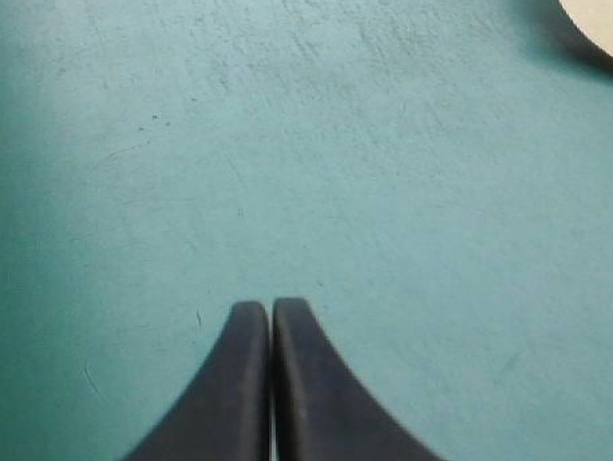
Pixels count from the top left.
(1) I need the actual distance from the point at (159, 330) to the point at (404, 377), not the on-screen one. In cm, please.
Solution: Estimated: 11.5 cm.
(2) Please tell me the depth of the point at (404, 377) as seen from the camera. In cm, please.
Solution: Close to 31.1 cm.
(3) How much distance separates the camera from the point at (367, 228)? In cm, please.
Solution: Depth: 36.6 cm.
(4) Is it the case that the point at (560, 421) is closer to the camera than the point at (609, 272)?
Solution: Yes
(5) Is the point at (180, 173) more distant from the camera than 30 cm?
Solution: Yes
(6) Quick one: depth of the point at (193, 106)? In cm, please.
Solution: That's 41.9 cm.
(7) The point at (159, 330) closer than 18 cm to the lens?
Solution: No
